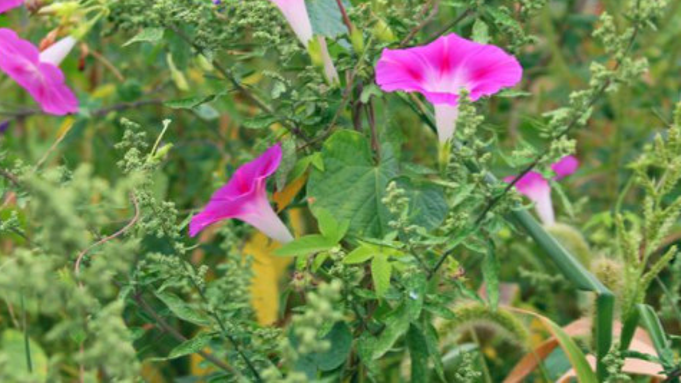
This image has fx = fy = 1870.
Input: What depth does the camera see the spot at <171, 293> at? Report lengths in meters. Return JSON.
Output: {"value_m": 0.752}
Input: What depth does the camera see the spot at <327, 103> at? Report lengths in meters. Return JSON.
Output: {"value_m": 0.768}
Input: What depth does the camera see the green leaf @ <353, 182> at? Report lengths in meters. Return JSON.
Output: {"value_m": 0.762}
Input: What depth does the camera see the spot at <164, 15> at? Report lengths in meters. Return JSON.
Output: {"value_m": 0.775}
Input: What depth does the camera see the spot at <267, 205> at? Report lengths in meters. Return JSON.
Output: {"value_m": 0.772}
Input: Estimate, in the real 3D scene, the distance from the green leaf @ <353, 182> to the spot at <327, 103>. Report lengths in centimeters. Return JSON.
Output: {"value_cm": 3.4}
